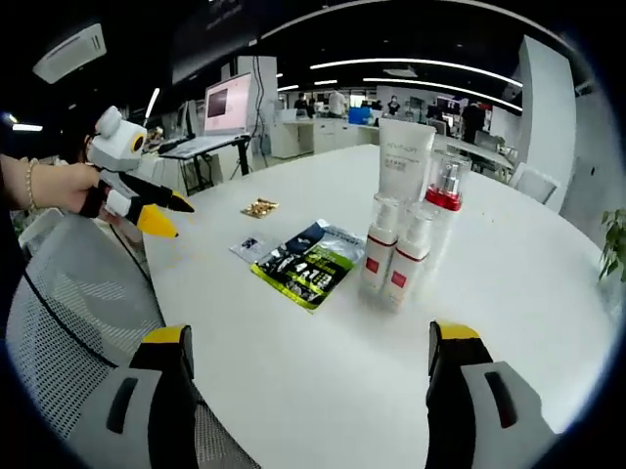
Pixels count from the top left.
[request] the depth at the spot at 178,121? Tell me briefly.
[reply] Close to 113.8 cm.
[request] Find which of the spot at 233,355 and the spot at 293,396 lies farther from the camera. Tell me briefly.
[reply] The spot at 233,355 is further.
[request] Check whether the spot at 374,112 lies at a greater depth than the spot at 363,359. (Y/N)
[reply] Y.
